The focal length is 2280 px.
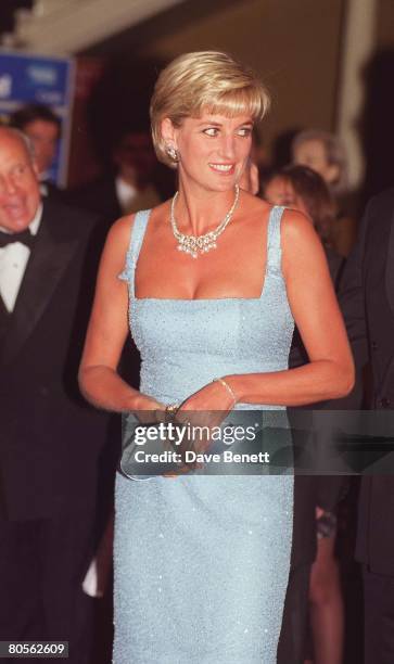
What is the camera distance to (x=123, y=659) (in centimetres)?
531

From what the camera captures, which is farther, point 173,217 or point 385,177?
point 385,177

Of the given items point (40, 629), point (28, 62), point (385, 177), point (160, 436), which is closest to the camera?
point (160, 436)

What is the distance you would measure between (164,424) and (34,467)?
2.77 m

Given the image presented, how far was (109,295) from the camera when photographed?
5488 millimetres

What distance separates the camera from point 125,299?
5.46m

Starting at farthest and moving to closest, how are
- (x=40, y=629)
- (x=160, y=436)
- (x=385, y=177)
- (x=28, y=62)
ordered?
(x=28, y=62) → (x=385, y=177) → (x=40, y=629) → (x=160, y=436)

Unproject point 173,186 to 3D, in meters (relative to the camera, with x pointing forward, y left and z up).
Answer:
(10.78, 0.11, 0.69)

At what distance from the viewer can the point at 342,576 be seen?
8.31 meters

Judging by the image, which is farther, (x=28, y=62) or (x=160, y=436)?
(x=28, y=62)

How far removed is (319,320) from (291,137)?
35.4 feet

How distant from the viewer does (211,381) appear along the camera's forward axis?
202 inches

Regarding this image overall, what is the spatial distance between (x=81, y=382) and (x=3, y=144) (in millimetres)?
2270

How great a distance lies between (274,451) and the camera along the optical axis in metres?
5.18

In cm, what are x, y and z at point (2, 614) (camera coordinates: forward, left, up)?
(750, 64, -93)

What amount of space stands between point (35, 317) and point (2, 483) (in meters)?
0.56

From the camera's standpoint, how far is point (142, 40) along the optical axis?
19.7m

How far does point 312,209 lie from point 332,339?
2.54 m

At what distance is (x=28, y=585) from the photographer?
764cm

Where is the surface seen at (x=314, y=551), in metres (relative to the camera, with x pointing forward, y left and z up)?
(6.84, -0.35, -0.66)

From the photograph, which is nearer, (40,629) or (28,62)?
(40,629)

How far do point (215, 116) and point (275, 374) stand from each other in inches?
22.7

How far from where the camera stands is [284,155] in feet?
50.5
